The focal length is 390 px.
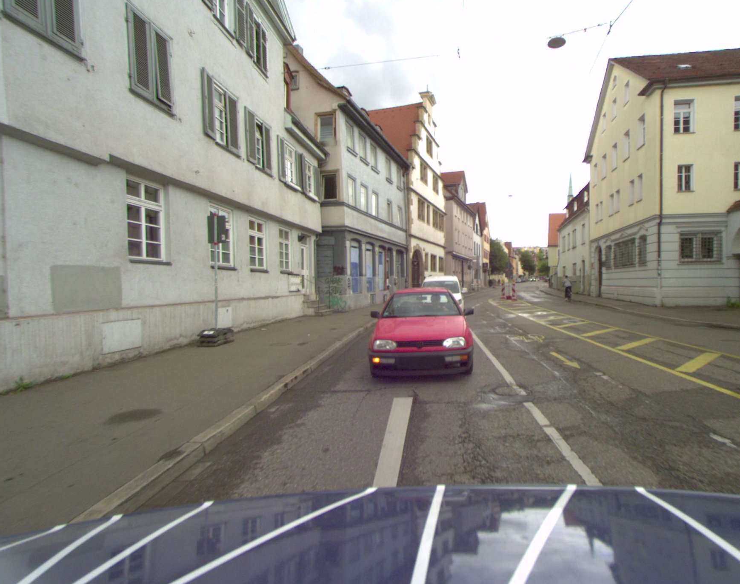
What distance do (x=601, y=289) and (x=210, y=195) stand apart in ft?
88.9

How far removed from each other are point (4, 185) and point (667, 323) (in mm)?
16504

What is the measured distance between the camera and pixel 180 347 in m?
9.28

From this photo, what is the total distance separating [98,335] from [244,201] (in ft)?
18.1

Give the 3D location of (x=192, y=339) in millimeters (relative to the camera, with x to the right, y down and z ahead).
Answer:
(-3855, 1076, 9666)

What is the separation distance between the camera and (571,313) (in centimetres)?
1591

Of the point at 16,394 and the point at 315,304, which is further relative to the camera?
the point at 315,304

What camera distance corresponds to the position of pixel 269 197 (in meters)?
13.3

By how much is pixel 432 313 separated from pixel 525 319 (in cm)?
750

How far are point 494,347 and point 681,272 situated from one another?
48.4 ft

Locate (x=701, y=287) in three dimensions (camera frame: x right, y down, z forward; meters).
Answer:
(16.06, -0.23, 16.14)

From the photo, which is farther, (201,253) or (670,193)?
(670,193)

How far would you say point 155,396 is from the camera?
613 centimetres

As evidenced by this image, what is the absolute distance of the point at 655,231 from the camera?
669 inches

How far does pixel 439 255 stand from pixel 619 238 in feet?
51.8

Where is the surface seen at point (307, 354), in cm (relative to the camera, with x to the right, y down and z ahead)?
(-126, 135, 880)

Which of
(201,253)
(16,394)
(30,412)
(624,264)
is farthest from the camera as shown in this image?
(624,264)

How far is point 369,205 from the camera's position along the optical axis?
69.4 feet

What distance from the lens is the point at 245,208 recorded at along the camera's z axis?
11737 mm

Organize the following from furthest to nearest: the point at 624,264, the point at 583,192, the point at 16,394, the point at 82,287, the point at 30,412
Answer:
the point at 583,192 > the point at 624,264 > the point at 82,287 > the point at 16,394 > the point at 30,412

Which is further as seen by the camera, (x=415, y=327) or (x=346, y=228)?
(x=346, y=228)

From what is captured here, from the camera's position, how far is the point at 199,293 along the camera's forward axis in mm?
10137

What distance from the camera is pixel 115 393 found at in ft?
20.9
